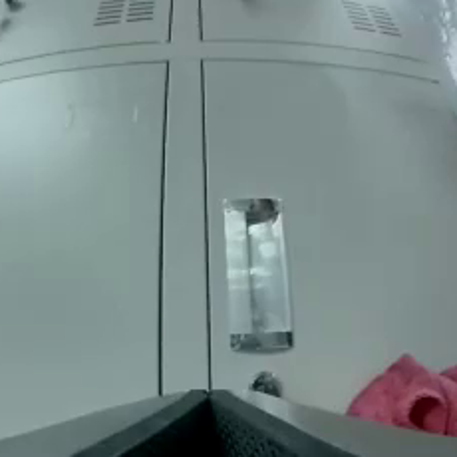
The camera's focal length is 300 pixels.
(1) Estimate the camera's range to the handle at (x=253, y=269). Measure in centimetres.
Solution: 20.0 centimetres.
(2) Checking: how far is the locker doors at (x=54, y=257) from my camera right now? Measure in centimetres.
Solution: 20.3 centimetres.
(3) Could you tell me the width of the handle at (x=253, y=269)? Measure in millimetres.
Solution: 42 millimetres.
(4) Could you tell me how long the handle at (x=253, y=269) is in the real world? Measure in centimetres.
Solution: 10.4 centimetres.
